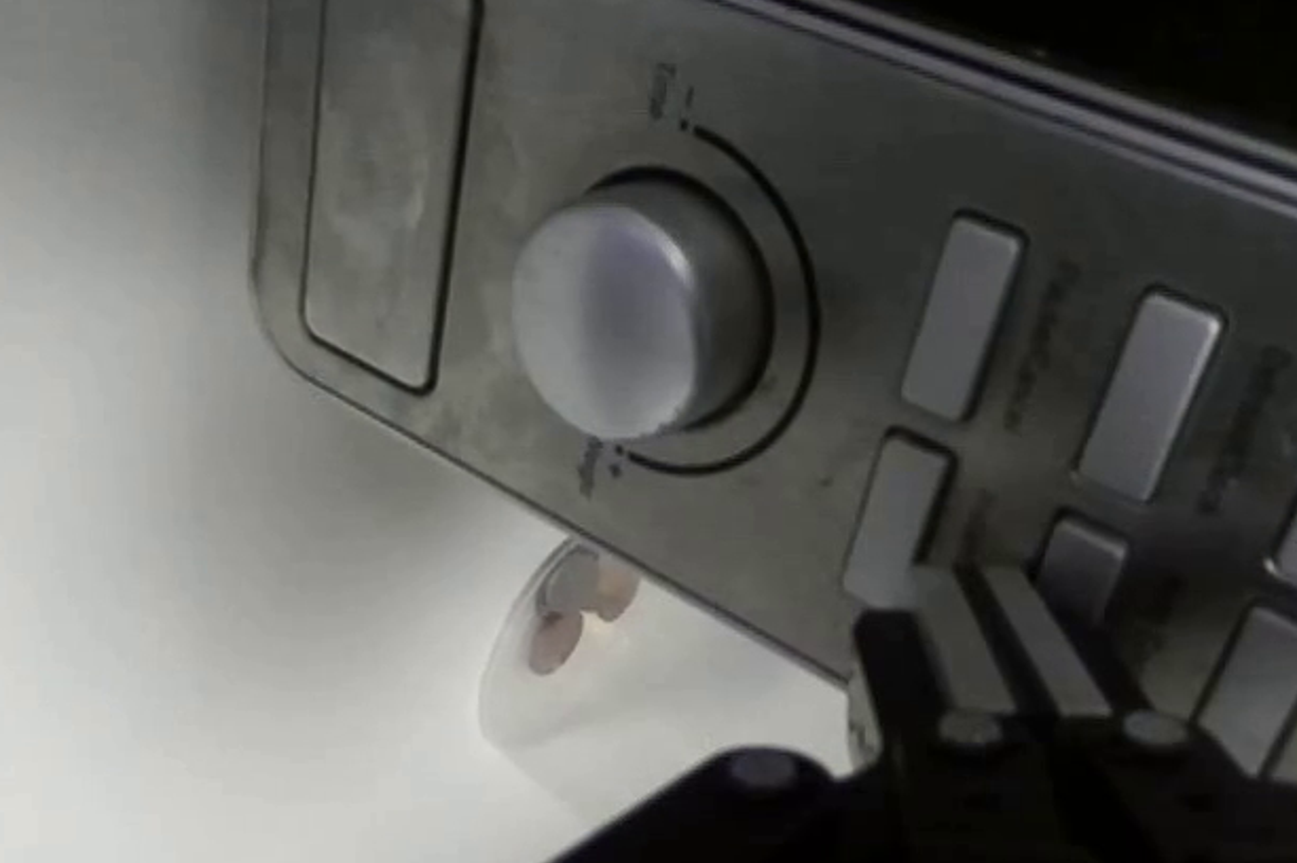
Input: In the real world, how wide is the round knob seen at (x=635, y=284)? I need it in m. Reply in plain English.
Output: About 0.030 meters across.
